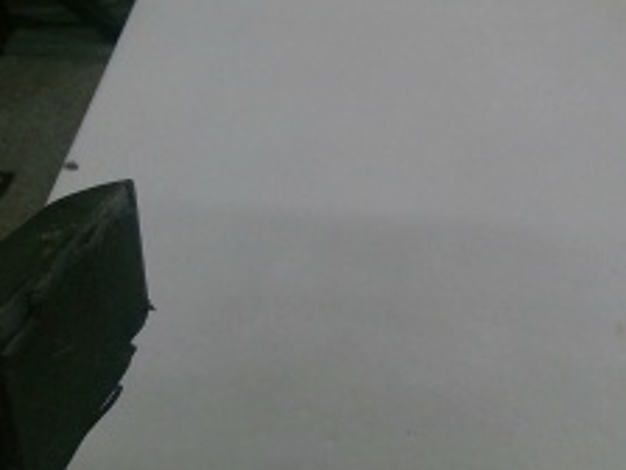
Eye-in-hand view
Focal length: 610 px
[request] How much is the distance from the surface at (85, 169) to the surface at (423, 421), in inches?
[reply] roughly 4.7 inches
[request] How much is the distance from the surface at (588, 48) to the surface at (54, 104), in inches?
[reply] roughly 45.7 inches
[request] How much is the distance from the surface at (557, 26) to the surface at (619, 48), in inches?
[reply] roughly 1.0 inches
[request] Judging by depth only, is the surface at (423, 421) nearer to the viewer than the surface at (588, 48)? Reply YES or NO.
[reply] YES
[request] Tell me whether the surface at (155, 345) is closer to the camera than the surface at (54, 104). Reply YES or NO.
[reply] YES
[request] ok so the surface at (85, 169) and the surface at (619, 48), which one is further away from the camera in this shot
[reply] the surface at (619, 48)
